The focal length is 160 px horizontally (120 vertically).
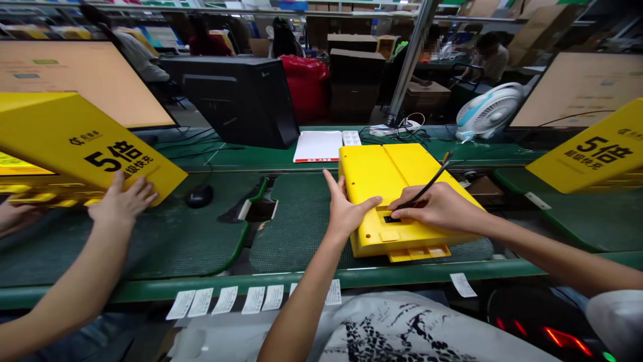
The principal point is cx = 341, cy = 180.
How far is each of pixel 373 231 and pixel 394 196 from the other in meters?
0.10

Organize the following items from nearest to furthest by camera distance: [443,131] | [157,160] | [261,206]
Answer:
[157,160], [261,206], [443,131]

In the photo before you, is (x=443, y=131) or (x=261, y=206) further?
(x=443, y=131)

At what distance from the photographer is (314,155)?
0.63 meters

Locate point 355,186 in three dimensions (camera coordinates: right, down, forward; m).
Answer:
(0.028, 0.017, 0.326)

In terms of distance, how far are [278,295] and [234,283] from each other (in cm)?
9.8

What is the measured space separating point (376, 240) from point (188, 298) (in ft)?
1.29

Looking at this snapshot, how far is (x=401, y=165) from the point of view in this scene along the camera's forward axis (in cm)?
37.6

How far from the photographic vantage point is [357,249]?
33.9 centimetres

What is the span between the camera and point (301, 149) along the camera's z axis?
67.0 cm

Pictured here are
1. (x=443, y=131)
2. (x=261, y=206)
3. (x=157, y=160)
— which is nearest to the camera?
(x=157, y=160)

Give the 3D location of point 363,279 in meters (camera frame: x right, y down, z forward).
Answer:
(0.044, 0.273, 0.334)

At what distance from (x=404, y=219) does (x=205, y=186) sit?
617mm

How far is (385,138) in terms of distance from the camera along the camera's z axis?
78.9 centimetres

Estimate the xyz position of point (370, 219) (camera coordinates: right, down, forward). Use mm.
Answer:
(46, 85, 265)

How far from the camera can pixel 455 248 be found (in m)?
0.40

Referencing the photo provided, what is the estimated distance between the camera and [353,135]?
2.488ft

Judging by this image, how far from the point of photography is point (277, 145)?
0.67m

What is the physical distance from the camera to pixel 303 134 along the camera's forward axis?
0.80 metres

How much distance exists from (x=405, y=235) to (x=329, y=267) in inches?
5.09

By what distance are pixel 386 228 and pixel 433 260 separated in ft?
0.79
